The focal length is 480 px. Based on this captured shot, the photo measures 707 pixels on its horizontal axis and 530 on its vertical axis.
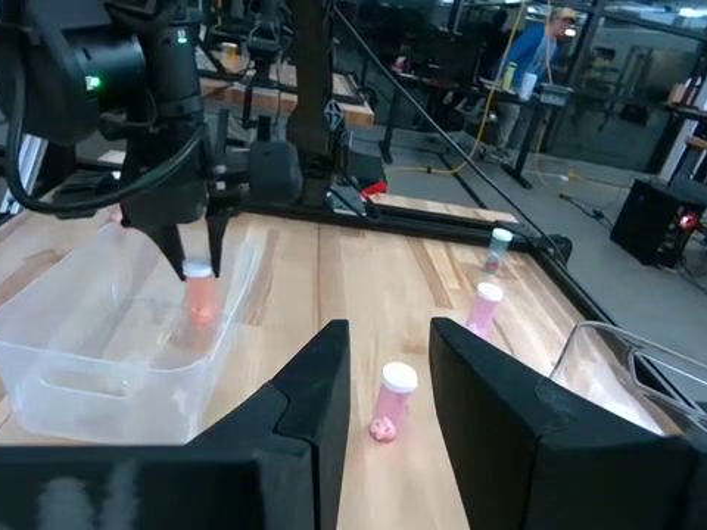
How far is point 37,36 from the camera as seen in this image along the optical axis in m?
0.24

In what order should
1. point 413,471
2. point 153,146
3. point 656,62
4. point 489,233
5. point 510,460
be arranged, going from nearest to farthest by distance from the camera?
point 510,460
point 153,146
point 413,471
point 489,233
point 656,62

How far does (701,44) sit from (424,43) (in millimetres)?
2528

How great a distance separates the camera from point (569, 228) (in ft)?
11.98

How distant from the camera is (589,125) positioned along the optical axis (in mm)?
4659

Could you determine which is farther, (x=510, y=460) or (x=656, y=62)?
(x=656, y=62)

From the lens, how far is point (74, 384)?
0.942ft

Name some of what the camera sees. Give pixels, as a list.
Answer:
- clear bin [106, 346]

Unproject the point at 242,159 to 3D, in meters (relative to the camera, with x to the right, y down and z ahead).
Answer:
(-0.082, -0.078, 0.355)

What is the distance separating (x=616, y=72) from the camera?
438.7 centimetres

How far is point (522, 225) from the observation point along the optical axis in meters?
0.81

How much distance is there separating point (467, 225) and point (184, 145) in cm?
56.7

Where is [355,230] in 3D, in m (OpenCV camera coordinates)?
(0.003, -0.051, 0.709)

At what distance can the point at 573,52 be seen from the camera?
4286mm

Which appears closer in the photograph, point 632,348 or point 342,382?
point 342,382

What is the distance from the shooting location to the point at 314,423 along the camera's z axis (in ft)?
0.20

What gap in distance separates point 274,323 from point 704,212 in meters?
3.76

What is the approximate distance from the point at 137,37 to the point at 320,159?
40.7 centimetres
